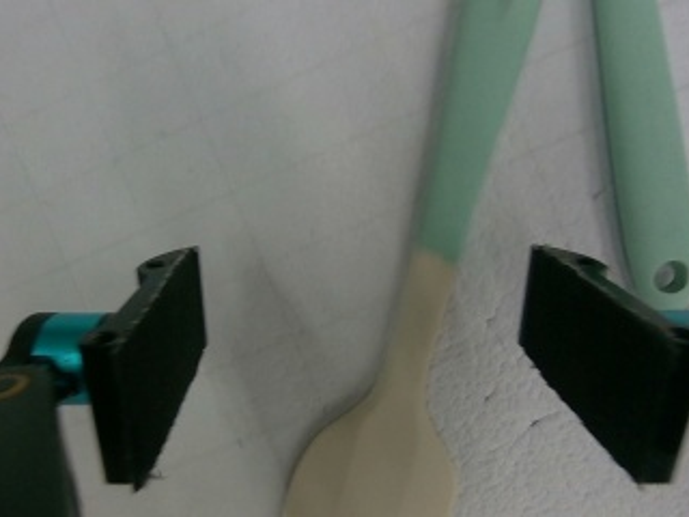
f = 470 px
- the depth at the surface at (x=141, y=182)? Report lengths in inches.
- 4.5 in.
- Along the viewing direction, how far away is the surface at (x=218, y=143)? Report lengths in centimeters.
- 11.4 cm.
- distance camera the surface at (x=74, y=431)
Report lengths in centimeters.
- 11.2 cm.
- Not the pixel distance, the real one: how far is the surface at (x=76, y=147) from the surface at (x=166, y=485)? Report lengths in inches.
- 3.6 in.
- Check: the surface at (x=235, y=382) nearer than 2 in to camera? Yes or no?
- No.
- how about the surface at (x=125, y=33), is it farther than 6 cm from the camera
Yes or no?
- Yes.
